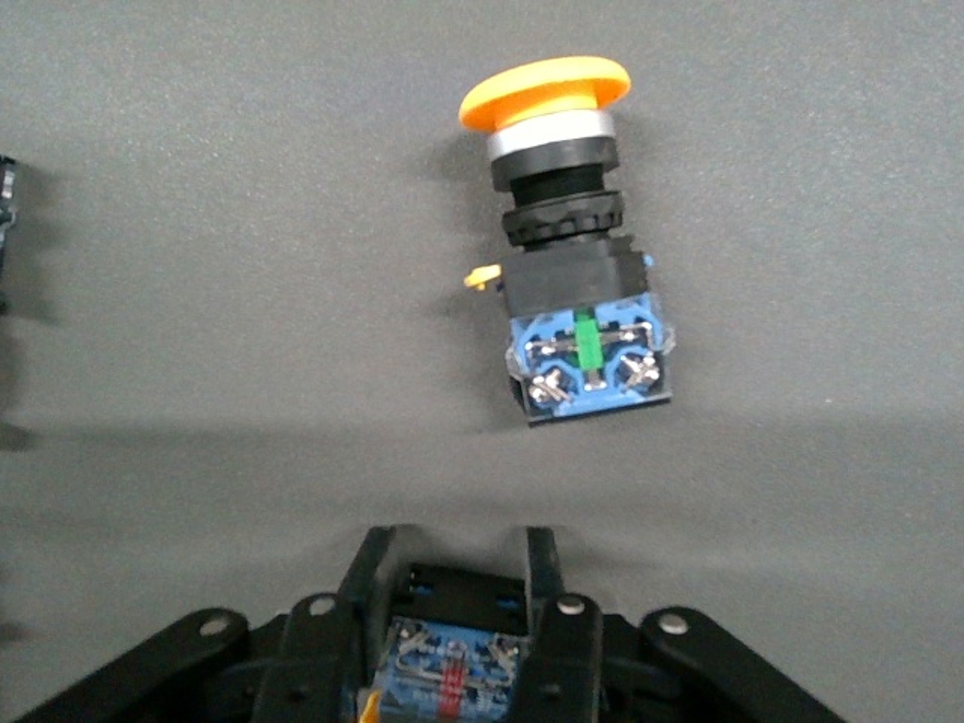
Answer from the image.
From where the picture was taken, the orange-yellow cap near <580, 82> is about 119 mm away.
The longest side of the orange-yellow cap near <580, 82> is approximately 35 mm.
